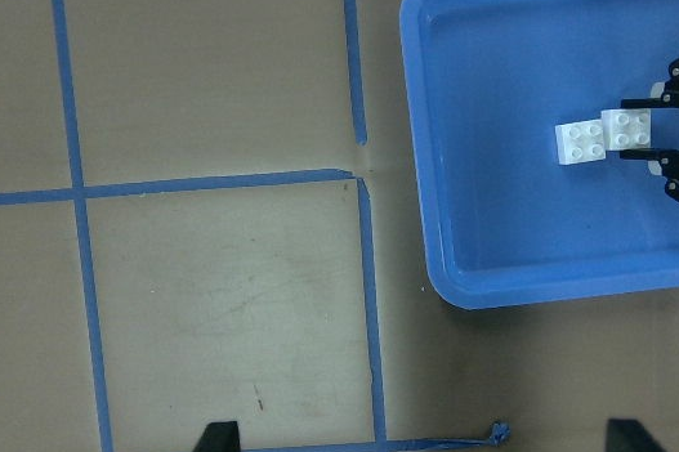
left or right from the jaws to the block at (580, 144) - right
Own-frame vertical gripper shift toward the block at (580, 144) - up
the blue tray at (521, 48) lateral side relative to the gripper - right
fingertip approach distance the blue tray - 13.7 inches
